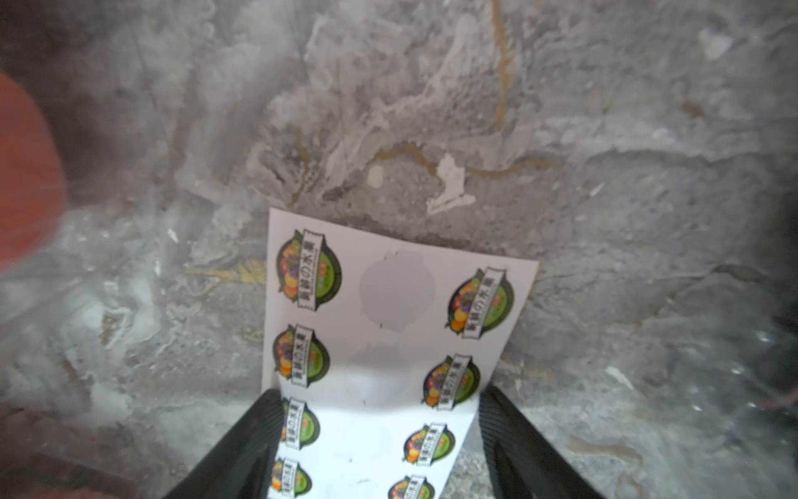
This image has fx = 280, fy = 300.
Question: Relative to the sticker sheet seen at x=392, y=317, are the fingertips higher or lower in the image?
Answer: lower

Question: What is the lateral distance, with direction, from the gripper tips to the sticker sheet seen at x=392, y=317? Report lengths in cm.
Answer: 0.2 to the right

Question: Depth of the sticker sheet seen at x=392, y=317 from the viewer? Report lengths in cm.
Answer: 8.5

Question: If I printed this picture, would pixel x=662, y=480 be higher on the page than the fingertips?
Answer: no

